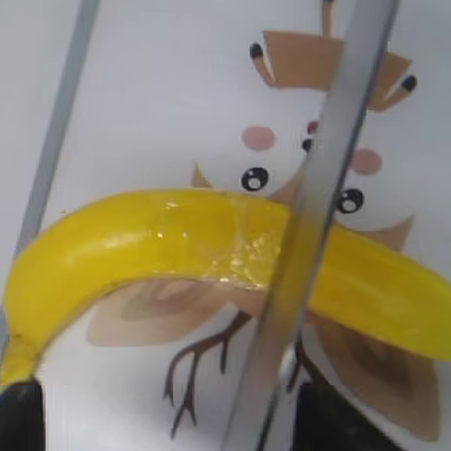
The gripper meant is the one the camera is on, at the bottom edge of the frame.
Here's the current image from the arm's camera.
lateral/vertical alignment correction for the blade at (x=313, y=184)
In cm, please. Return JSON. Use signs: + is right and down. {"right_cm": 6, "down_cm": -1}
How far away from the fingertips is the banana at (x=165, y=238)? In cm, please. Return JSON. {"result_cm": 12}
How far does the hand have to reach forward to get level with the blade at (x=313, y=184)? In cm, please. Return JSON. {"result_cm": 15}
